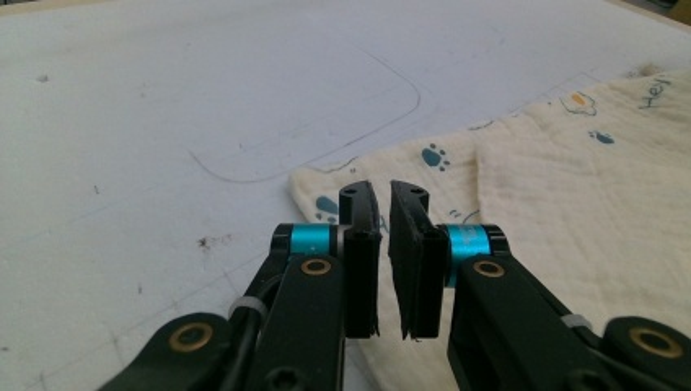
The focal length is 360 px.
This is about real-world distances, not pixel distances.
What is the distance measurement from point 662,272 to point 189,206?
209mm

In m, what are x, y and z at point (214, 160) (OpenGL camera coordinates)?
(-0.064, 0.017, -0.172)

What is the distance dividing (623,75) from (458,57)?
0.440ft

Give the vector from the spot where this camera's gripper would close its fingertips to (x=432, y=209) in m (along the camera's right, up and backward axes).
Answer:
(0.031, 0.001, -0.052)

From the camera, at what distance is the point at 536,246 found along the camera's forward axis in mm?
157

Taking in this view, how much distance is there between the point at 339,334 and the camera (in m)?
0.054

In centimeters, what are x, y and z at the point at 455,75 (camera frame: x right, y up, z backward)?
(7.7, 8.4, -24.9)

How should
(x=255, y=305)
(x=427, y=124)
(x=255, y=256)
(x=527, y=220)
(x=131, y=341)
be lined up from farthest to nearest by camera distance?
(x=427, y=124) > (x=527, y=220) > (x=255, y=256) > (x=131, y=341) > (x=255, y=305)

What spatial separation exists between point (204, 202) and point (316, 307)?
113mm

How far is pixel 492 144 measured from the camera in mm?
202

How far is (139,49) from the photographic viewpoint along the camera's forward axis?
23.1cm

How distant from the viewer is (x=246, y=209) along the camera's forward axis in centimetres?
15.5

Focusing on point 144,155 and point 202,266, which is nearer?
point 202,266

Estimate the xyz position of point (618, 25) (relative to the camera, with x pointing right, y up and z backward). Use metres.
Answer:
(0.271, 0.169, -0.348)

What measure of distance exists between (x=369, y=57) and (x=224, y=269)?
0.606 feet

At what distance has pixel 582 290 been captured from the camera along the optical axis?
0.145 m

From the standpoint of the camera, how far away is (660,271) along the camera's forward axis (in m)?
0.156

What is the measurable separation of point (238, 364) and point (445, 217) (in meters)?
0.127

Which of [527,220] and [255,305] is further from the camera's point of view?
[527,220]

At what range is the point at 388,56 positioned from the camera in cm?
25.7

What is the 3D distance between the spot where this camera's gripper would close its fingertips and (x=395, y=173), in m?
0.069

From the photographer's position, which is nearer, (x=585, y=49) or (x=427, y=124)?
(x=427, y=124)

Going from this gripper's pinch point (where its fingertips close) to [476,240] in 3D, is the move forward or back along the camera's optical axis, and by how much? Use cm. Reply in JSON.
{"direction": "back", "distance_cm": 3.5}

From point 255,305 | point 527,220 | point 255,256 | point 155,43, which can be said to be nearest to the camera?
point 255,305

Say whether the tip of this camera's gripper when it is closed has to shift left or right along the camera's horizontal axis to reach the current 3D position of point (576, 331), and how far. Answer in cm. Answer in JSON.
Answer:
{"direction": "right", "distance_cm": 2.9}

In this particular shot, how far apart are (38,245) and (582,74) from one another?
0.349 m

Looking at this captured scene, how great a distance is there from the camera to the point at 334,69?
238mm
